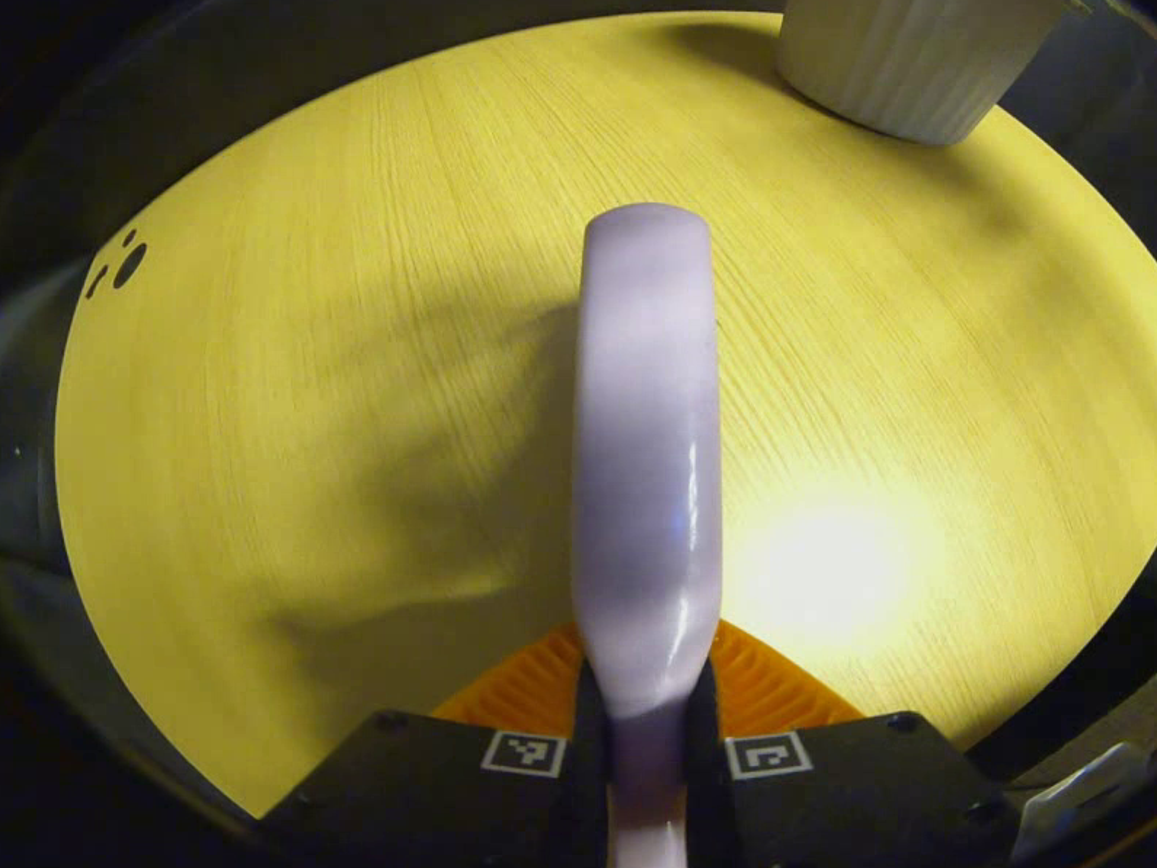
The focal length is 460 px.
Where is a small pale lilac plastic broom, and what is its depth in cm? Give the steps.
Location: (646, 460)
Endpoints: (572, 564), (721, 564)
Span in the image = 721 − 572 = 149 px
True span ≈ 3.5 cm
Depth = focal length × true span / span in the image = 460 × 3.5 / 149 = 10.8 cm
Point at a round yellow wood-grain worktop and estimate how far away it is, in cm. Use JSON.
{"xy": [322, 357], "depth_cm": 17.2}
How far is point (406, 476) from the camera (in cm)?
16.1
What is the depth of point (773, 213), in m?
0.21
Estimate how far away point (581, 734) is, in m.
0.08
